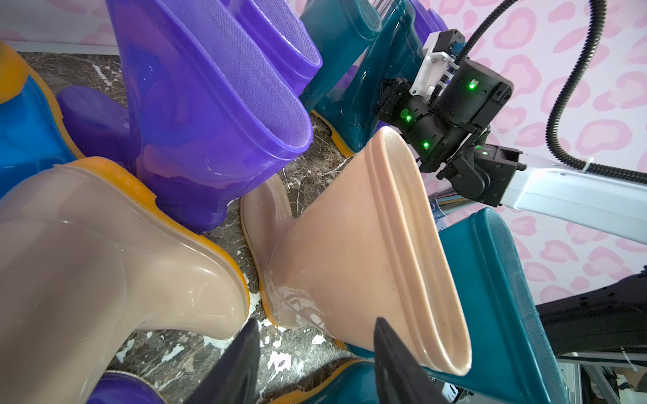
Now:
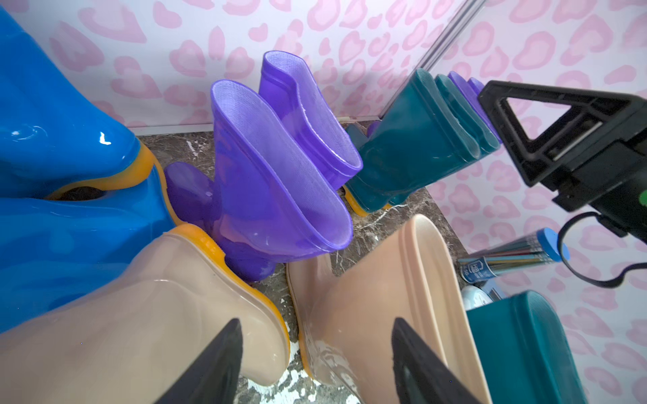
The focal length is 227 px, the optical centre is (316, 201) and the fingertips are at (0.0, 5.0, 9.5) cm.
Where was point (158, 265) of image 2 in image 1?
[48, 202]
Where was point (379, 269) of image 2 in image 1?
[343, 193]
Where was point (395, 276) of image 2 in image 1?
[363, 196]
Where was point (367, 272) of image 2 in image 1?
[329, 201]
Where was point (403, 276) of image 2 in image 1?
[371, 193]
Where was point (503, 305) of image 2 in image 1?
[463, 224]
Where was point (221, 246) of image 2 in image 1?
[149, 187]
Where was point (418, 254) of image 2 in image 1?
[387, 165]
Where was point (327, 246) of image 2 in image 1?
[286, 151]
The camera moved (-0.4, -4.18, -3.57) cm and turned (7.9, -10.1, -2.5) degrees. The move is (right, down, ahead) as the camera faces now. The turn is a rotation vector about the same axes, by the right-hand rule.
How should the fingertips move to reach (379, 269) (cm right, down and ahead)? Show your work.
Match in image 1: (343, 193)
Lens distortion: small, but non-square pixels can throw off triangulation
Depth ≈ 22.9 cm
Right of the camera ≈ 6.4 cm
Down from the camera ≈ 6.5 cm
Offset = (right, down, depth) − fingertips = (6.4, 6.5, 22.9) − (0.0, 5.0, 9.5) = (6.4, 1.5, 13.4) cm
Would the fingertips close on that exact spot? no
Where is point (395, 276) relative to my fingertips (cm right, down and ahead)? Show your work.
Match in image 1: (363, 196)
Lens distortion: small, but non-square pixels can throw off triangulation
Depth ≈ 20.8 cm
Right of the camera ≈ 7.3 cm
Down from the camera ≈ 6.5 cm
Offset = (right, down, depth) − fingertips = (7.3, 6.5, 20.8) − (0.0, 5.0, 9.5) = (7.3, 1.5, 11.3) cm
Would the fingertips close on that exact spot? no
